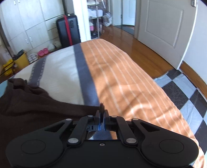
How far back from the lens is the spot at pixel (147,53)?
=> approx. 1133 millimetres
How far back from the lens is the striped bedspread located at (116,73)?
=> approx. 263 millimetres
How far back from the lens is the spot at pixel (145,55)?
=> approx. 1106 millimetres
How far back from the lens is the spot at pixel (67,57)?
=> approx. 339 millimetres
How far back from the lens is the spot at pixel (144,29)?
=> approx. 1179 millimetres
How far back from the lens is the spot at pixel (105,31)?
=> approx. 1778 millimetres
